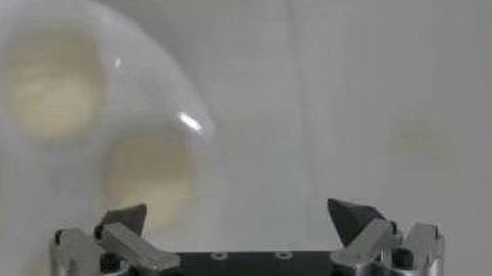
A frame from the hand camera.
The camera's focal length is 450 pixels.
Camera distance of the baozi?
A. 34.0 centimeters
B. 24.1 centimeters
A
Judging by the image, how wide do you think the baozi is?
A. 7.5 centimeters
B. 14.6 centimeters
A
